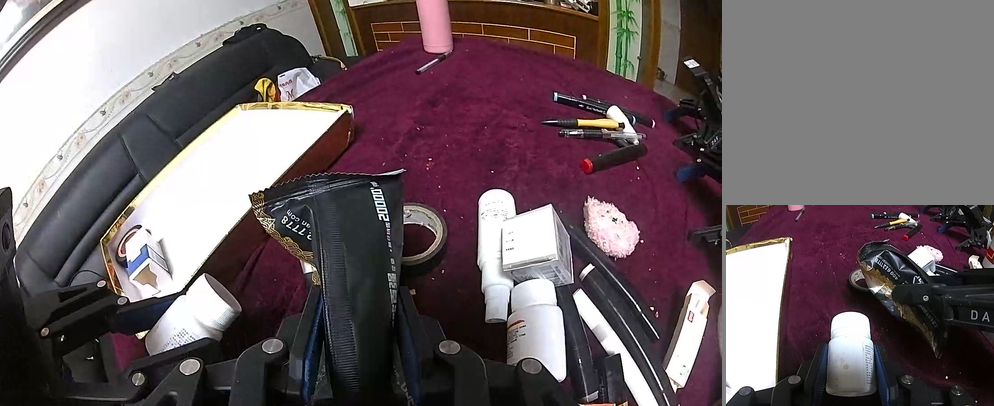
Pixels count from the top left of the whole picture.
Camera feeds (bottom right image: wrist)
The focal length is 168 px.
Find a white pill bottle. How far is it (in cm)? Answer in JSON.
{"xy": [850, 355], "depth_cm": 10.4}
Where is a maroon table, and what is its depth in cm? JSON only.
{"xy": [824, 251], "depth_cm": 33.7}
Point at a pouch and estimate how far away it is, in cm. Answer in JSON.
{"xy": [887, 276], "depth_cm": 15.7}
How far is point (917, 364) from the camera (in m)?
0.178
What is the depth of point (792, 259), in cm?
31.8
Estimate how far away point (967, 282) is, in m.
0.140
